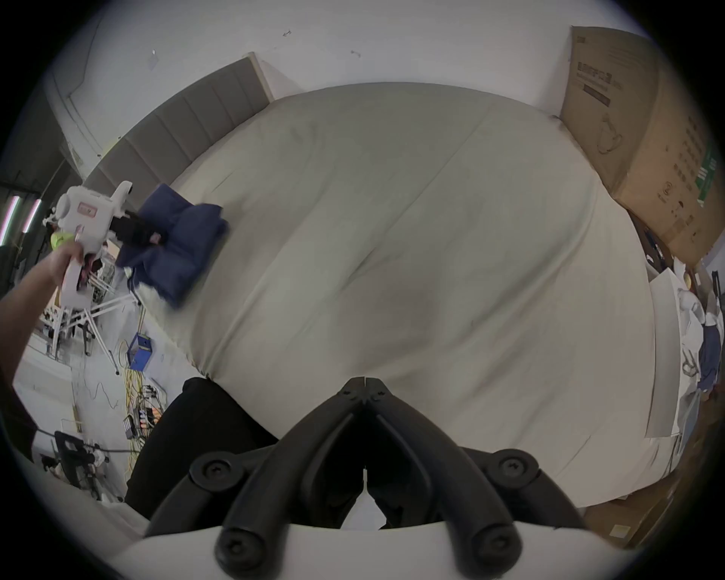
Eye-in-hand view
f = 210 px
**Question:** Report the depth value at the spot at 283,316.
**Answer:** 23.0 cm

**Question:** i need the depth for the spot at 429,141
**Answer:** 34.2 cm

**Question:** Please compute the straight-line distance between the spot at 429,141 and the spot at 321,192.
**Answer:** 24.1 cm

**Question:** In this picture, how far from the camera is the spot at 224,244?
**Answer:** 30.8 cm

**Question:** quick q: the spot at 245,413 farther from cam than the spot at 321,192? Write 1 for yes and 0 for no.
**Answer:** 0

